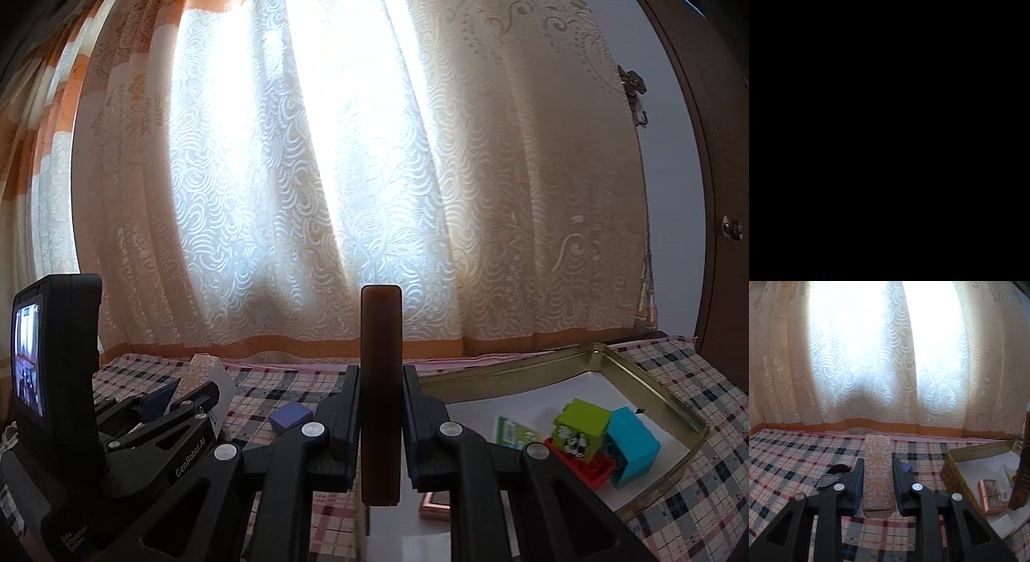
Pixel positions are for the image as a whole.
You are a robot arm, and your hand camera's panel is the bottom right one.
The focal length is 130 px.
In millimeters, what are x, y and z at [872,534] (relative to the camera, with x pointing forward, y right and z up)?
(127, -19, -150)

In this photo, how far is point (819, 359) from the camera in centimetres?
26.8

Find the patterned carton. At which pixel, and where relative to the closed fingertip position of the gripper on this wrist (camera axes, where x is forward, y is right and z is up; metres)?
[879, 475], offset (-0.027, 0.004, -0.002)

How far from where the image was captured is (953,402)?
1.028 ft

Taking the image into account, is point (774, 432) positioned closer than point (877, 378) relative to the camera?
No

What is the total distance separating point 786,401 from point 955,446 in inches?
20.95

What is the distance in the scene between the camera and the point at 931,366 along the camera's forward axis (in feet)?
0.94

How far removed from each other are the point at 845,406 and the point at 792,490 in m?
0.26

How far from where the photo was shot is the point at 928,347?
266mm

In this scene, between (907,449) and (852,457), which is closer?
(852,457)

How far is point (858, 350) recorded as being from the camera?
0.31 metres

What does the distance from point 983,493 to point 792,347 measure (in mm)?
539

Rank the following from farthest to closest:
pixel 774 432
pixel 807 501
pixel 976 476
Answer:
pixel 774 432 → pixel 976 476 → pixel 807 501

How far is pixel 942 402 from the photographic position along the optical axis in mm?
317

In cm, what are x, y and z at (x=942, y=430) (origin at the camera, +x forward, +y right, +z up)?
(35.9, 15.3, -2.5)

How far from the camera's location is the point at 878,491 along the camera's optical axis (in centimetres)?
9.0

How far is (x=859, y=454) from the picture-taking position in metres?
0.29

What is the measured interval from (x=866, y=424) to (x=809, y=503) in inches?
13.14
